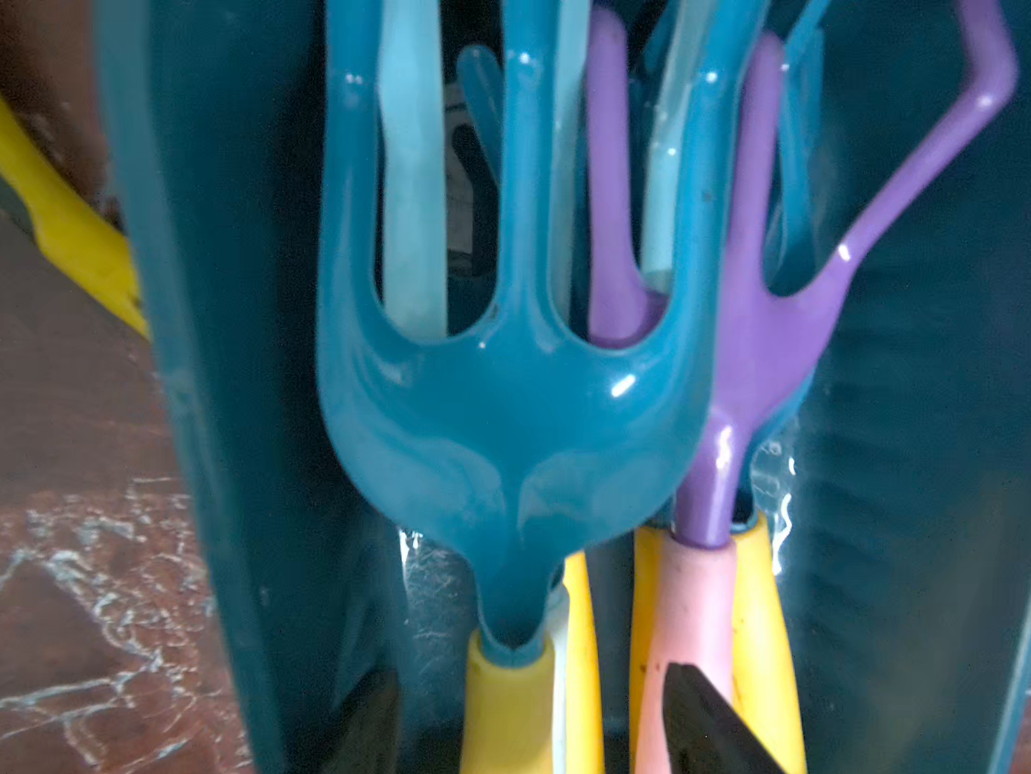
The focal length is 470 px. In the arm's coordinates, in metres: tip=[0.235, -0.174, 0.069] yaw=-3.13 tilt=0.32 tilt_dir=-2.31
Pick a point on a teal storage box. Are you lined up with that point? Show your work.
Teal storage box: at (944, 422)
Where the gripper would land: (530, 685)
Gap right in the image ≈ 0.107 m
Gap up in the image ≈ 0.042 m
Image right, in the arm's axes = (cos(yaw), sin(yaw)) = (cos(-3.13), sin(-3.13)) = (-1.000, -0.012)
Image up, in the arm's axes = (-sin(yaw), cos(yaw)) = (0.012, -1.000)
Move = gap right · image right + gap up · image up = 0.107 · (-1.000, -0.012) + 0.042 · (0.012, -1.000) = (-0.106, -0.043) m
Target = tip + move = (0.235, -0.174) + (-0.106, -0.043) = (0.129, -0.217) m
Length of the move = √((-0.106)² + (-0.043)²) = 0.114 m
Lined up (within 0.02 m)? 0.114 ≥ 0.02, so no
